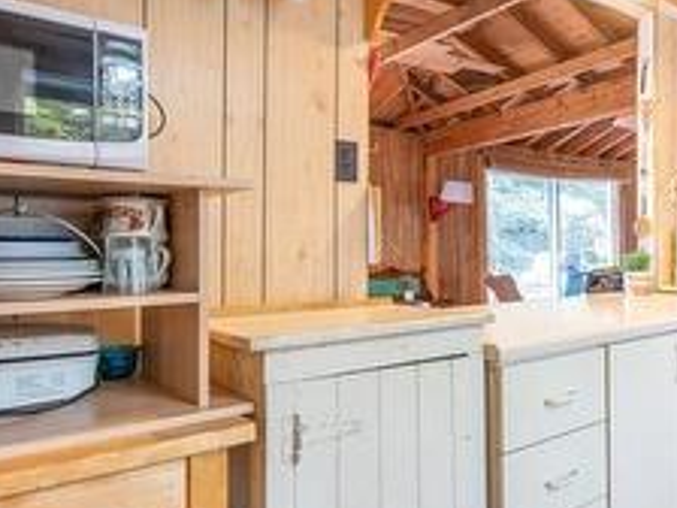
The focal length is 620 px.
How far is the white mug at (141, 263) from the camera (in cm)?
100.9
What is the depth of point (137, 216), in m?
1.037
